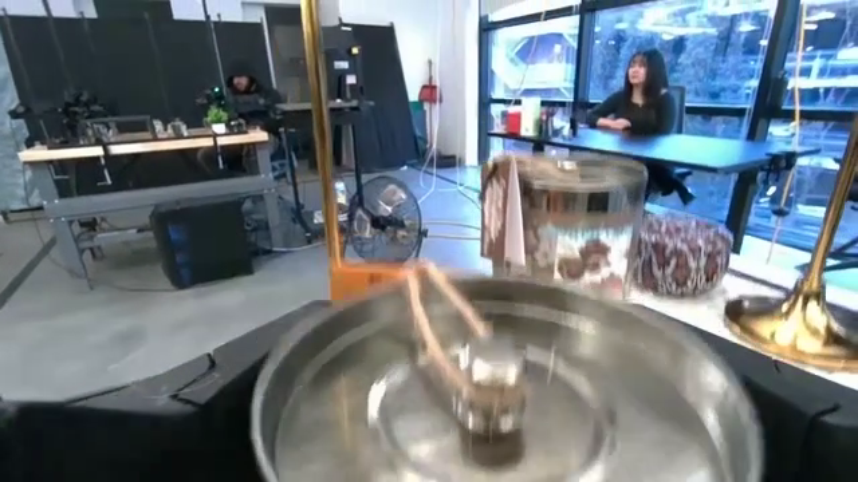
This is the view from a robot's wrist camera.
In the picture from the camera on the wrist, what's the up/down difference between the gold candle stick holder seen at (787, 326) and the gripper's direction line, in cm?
6.1 centimeters down
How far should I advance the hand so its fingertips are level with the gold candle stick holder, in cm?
10.1 centimeters
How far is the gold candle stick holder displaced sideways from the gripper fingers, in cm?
17.5 centimeters to the right
